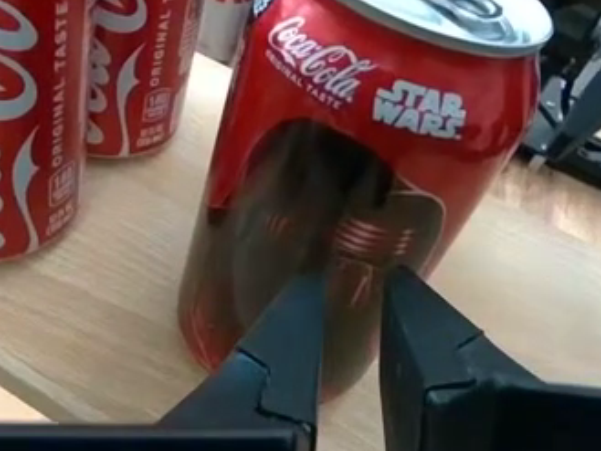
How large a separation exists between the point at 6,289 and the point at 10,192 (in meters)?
0.036

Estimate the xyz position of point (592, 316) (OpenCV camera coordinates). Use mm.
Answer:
(122, 38, 256)

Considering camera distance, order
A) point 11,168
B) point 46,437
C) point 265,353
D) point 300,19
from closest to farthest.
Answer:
point 46,437
point 265,353
point 300,19
point 11,168

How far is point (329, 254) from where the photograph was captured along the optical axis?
129mm

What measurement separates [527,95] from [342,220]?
44 millimetres

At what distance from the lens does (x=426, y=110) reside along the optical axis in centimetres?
10.7

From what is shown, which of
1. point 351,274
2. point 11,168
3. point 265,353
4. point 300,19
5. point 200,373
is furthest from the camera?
point 200,373

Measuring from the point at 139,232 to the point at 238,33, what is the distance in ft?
1.302

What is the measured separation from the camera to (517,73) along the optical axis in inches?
4.51

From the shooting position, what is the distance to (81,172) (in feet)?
0.625

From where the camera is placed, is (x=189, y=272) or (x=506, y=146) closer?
(x=506, y=146)

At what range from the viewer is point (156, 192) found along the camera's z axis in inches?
9.11

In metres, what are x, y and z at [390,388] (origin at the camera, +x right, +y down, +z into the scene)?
(0.014, 0.025, 0.093)

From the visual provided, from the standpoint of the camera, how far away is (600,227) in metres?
0.580

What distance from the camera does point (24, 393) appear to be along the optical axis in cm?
16.7

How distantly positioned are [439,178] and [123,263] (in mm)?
126

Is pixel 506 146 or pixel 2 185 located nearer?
pixel 506 146

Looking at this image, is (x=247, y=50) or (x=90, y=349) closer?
(x=247, y=50)

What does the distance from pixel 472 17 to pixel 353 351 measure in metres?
0.088

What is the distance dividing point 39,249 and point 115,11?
0.083 metres

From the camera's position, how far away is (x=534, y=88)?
0.405 feet

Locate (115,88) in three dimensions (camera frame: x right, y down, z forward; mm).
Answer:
(-66, -49, 206)

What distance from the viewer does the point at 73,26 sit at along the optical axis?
145 mm
